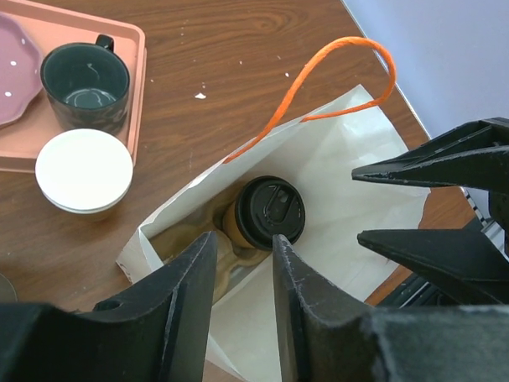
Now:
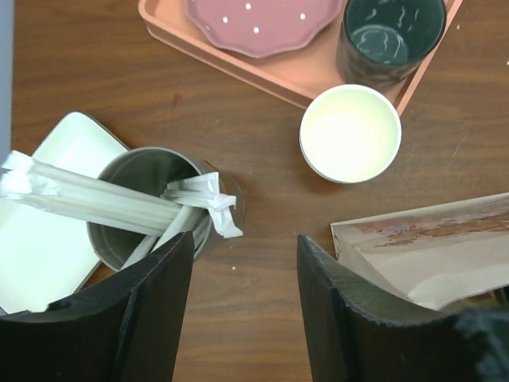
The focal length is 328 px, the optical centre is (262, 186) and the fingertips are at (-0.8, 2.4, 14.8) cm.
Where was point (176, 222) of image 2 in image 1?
out of view
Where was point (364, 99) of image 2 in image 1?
[84, 137]
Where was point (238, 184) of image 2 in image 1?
out of view
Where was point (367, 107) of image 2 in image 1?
[93, 143]
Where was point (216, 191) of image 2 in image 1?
out of view
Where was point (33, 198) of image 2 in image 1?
out of view
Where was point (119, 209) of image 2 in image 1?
out of view
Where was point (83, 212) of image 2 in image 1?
out of view
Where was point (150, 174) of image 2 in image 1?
out of view
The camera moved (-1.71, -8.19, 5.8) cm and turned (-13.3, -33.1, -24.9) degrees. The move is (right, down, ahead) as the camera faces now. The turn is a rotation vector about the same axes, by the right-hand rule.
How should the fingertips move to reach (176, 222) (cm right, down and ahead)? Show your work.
Match in image 1: out of view, so can't triangulate
Depth by eye ≈ 29.0 cm
Right of the camera = (x - centre x) · depth / focal length = (176 - 262) · 29.0 / 328 = -7.6 cm
Down from the camera = (y - centre y) · depth / focal length = (222 - 186) · 29.0 / 328 = 3.2 cm
Offset = (right, down, depth) - fingertips = (-7.6, 3.2, 29.0) - (-0.8, 2.4, 14.8) = (-6.8, 0.8, 14.2) cm
Would the fingertips close on that exact spot? no
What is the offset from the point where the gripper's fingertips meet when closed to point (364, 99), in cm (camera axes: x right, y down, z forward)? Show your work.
Match in image 1: (84, 137)
Lens distortion: small
Without the rotation = (84, 137) rotated by (13.3, 33.1, 24.9) degrees = (330, 35)
Parallax in y = 35 - 99 = -64 px
Pixels from centre = 35 - 186 = -151 px
Depth = (focal length · move down - pixels from centre · move ahead) / parallax = (328 · (-8.19) - (-151) · 5.8) / (-64) = (-2686.32 - (-875.8)) / (-64) = -1810.52 / (-64) = 28.3 cm
Right of the camera = (x - centre x) · depth / focal length = (364 - 262) · 28.3 / 328 = 8.8 cm
Down from the camera = (y - centre y) · depth / focal length = (99 - 186) · 28.3 / 328 = -7.5 cm
Offset = (right, down, depth) - fingertips = (8.8, -7.5, 28.3) - (-0.8, 2.4, 14.8) = (9.6, -9.9, 13.5) cm
Would the fingertips close on that exact spot? no
